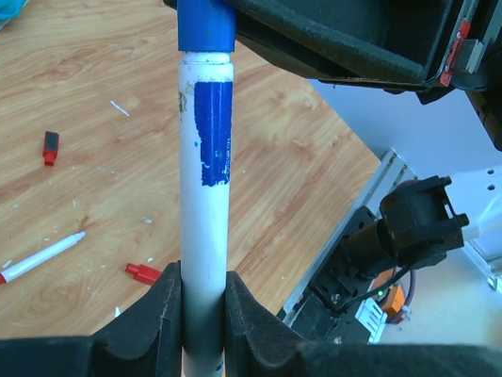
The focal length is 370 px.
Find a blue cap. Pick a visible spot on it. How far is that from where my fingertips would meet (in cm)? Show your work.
Where the fingertips would meet: at (204, 275), depth ≈ 14.9 cm
Blue cap: at (205, 21), depth ≈ 8.6 cm
Forward = object depth - fingertip depth = 8.6 - 14.9 = -6.3 cm
Right of the fingertips ≈ 0.1 cm
Down from the fingertips ≈ -6.8 cm
Total distance = sqrt(forward^2 + right^2 + down^2) = sqrt((-6.3)^2 + 0.1^2 + (-6.8)^2) = 9.3 cm
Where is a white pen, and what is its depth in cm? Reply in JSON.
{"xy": [22, 268], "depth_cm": 29.6}
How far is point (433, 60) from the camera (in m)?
0.11
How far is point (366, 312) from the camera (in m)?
0.48
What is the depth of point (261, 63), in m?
0.61
